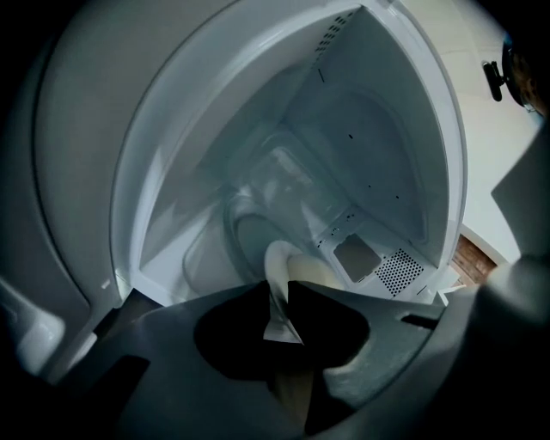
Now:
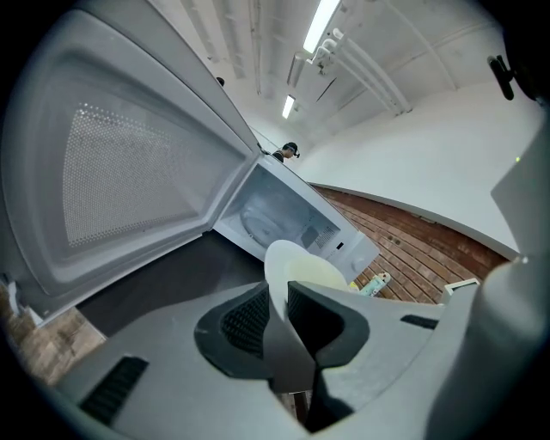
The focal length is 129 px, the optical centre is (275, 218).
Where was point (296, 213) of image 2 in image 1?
[324, 207]
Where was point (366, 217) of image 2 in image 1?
hidden
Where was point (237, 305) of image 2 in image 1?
on the gripper
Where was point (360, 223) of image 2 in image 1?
hidden
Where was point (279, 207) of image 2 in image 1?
[297, 194]
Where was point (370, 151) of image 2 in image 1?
hidden
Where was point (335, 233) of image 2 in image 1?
[426, 272]
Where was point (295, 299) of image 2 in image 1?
on the gripper
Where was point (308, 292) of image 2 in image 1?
on the gripper
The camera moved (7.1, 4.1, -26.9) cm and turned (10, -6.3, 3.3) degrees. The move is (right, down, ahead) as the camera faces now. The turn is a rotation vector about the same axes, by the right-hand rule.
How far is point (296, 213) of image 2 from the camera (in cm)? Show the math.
Match in image 1: (324, 207)
Lens distortion: small
With the camera's turn undone = (324, 207) rotated by (-10, 6.3, -3.3) degrees = (341, 226)
Disparity in x = 341 - 296 = 45 px
Pixels from centre = 341 - 275 = 66 px
Depth = (focal length × move right - pixels from centre × move ahead) / disparity = (129 × 7.1 - 66 × (-26.9)) / 45 = (915.9 - (-1775.4)) / 45 = 2691.3 / 45 = 59.8 cm
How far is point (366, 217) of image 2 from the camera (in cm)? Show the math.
Match in image 1: hidden, so can't triangulate
Depth by eye ≈ 104.5 cm
